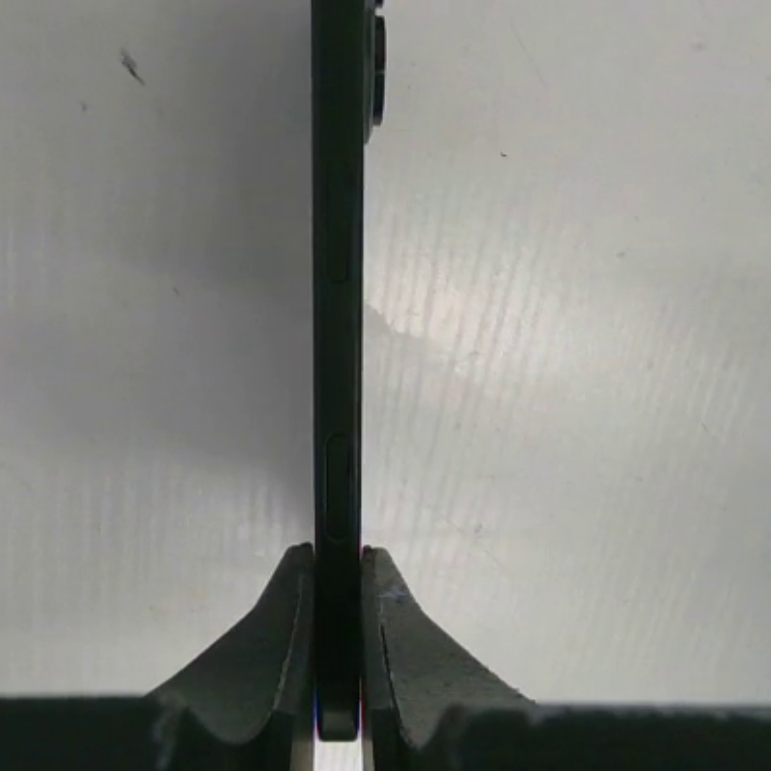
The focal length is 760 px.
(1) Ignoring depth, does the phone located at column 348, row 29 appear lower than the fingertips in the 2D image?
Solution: no
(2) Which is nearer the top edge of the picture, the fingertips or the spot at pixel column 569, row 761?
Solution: the fingertips
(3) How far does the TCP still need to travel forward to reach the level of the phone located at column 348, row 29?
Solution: approximately 2.7 centimeters
